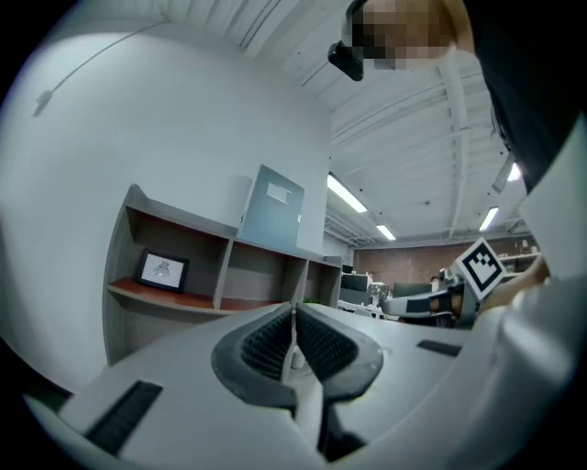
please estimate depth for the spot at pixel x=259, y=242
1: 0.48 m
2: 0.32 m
1
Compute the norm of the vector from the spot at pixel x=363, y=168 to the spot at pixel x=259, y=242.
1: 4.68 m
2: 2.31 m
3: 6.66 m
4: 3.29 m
2
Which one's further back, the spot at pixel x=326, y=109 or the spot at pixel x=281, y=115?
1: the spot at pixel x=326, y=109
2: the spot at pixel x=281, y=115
1
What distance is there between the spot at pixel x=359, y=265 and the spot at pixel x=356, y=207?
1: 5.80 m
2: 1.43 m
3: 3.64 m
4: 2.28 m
3
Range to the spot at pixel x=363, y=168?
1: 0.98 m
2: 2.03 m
2
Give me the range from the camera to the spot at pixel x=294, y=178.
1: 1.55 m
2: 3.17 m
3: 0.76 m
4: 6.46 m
3
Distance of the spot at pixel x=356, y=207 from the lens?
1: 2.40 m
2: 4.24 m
1
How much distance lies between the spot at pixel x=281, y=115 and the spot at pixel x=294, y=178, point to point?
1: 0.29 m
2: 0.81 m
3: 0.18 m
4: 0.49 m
4
